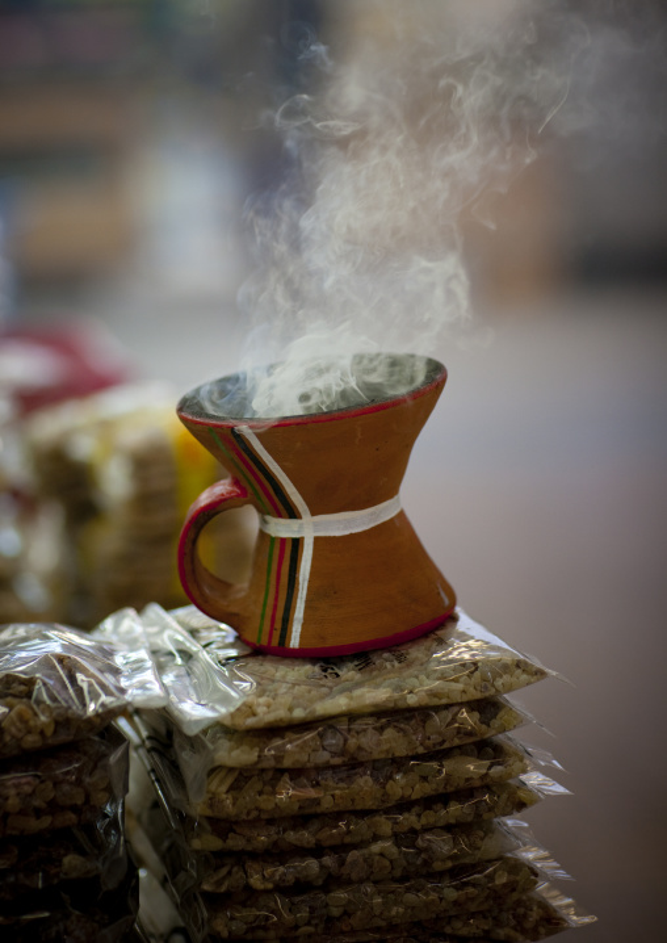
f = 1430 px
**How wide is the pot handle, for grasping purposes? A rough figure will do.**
3cm

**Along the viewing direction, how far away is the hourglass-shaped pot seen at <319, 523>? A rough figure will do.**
53cm

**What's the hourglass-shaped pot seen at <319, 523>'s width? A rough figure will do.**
11cm

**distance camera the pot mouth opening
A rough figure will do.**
55cm

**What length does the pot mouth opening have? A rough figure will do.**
10cm

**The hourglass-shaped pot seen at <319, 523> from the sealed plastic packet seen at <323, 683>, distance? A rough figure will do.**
6cm

